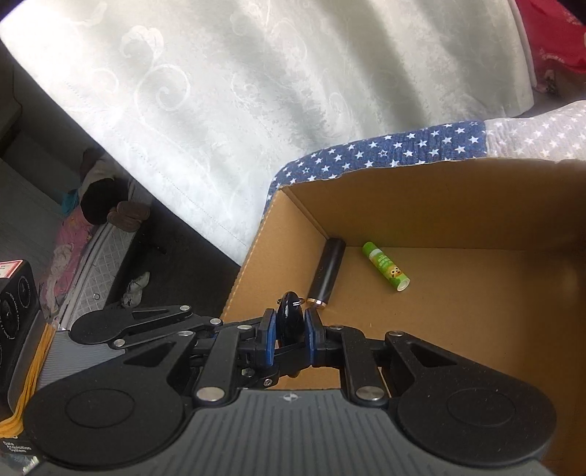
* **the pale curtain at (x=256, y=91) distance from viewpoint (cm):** 40
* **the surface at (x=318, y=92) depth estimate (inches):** 18
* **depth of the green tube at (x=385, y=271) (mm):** 253
